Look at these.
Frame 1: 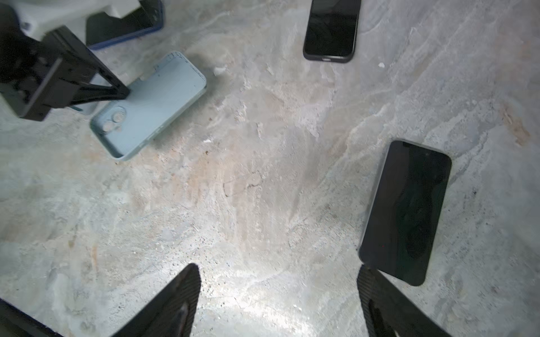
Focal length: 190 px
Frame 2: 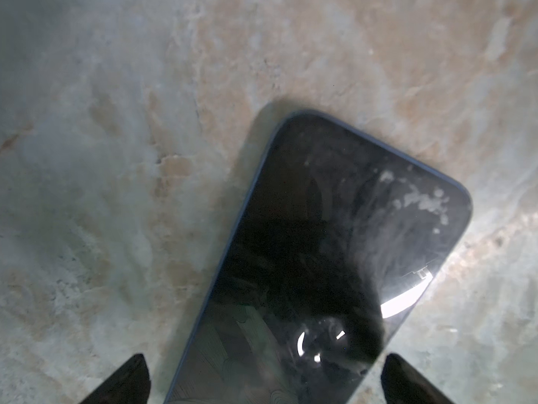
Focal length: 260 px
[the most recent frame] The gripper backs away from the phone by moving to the left.
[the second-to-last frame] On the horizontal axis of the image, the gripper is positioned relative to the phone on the left.
